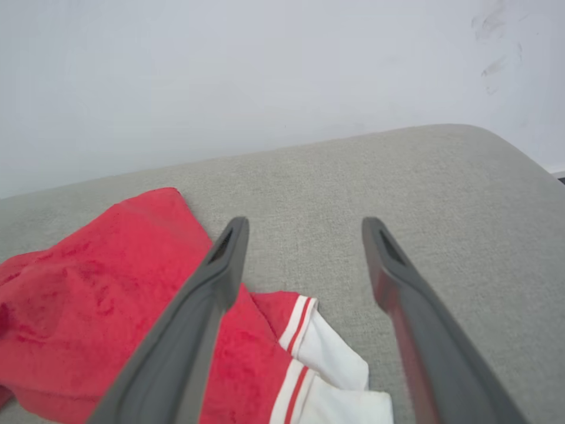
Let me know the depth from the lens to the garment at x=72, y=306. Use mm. 239 millimetres.
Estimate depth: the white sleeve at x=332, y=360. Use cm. 20.1 centimetres.
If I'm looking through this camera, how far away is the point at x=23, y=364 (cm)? 20.6 centimetres.
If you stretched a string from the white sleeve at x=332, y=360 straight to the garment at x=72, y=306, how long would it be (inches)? 8.3 inches.
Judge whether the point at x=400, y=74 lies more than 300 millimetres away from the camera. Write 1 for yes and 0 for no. 1
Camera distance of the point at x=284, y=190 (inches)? 14.5 inches.
